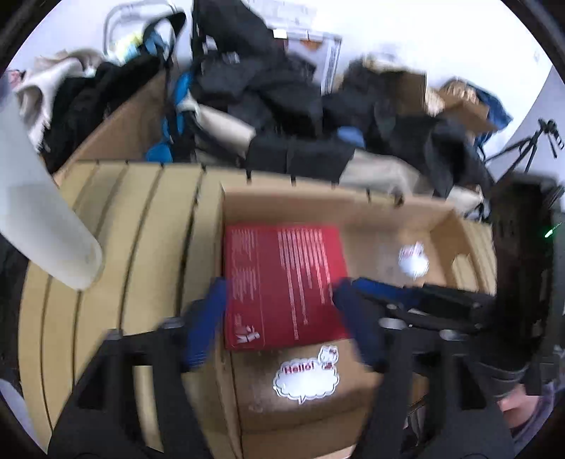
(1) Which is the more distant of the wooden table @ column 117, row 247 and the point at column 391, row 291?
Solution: the wooden table @ column 117, row 247
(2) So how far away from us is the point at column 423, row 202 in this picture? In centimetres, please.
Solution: approx. 22.8 centimetres
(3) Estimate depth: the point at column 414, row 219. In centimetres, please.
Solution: approx. 26.0 centimetres
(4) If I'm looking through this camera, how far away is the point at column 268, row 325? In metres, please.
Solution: approx. 0.143 metres
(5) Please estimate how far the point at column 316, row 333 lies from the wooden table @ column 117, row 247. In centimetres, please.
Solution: approx. 20.6 centimetres
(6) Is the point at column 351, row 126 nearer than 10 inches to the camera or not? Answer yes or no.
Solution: no
